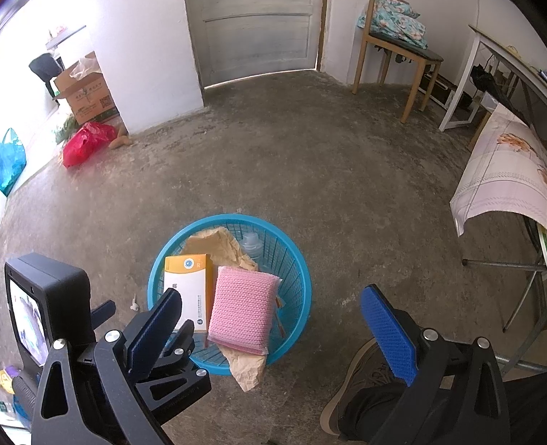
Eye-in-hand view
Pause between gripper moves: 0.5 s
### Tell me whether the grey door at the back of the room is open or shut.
Shut

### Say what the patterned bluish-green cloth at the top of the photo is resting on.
The cloth is resting on the seat of a wooden chair.

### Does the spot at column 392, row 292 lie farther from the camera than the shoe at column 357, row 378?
Yes

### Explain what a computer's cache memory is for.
Cache memory keeps frequently used data close to the processor so it can be reached faster.

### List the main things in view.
Blue tub, pink package, yellow and white box, chair, cardboard box, red bag, door, black gripper

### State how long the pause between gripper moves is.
0.5 s

